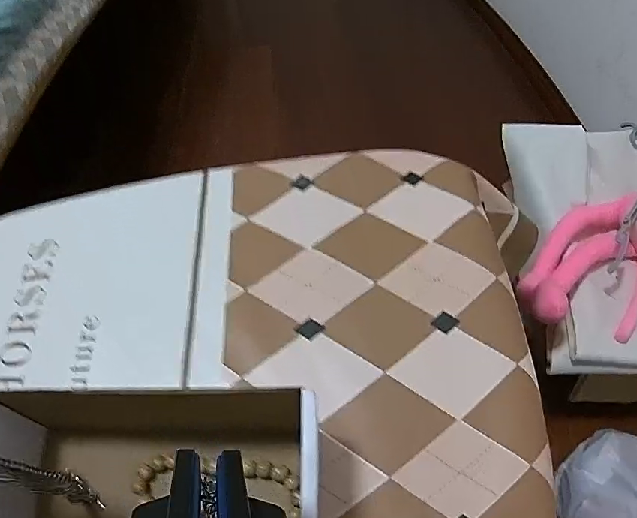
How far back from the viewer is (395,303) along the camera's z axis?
0.941 ft

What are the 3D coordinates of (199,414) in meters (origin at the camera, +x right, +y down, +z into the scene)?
(-0.057, 0.076, 0.212)

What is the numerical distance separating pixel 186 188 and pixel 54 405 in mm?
205

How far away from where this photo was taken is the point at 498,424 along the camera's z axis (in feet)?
0.78

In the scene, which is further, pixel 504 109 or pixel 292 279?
pixel 504 109

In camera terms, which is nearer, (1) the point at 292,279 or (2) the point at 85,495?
(2) the point at 85,495

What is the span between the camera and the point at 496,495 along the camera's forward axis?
21.5 cm

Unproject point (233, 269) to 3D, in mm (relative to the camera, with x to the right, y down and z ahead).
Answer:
(-57, 7, 308)

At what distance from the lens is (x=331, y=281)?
29.8cm

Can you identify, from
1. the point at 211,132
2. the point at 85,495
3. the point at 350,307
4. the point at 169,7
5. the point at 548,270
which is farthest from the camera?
the point at 169,7

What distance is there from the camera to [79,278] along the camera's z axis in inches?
12.38

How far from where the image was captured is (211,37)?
1.42m

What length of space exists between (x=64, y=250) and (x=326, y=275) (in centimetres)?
20.9

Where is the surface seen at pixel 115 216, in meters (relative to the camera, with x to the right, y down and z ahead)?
(-0.161, -0.038, 0.348)

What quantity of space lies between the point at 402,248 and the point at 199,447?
181 mm

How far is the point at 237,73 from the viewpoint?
1.26 m

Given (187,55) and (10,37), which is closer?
(10,37)

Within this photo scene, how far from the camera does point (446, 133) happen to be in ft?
3.49

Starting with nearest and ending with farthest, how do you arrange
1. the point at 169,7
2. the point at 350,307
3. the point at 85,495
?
the point at 85,495
the point at 350,307
the point at 169,7

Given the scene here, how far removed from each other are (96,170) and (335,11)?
979 mm

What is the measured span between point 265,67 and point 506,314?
46.17 inches

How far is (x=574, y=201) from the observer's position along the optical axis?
65.1cm

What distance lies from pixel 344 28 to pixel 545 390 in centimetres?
120.1
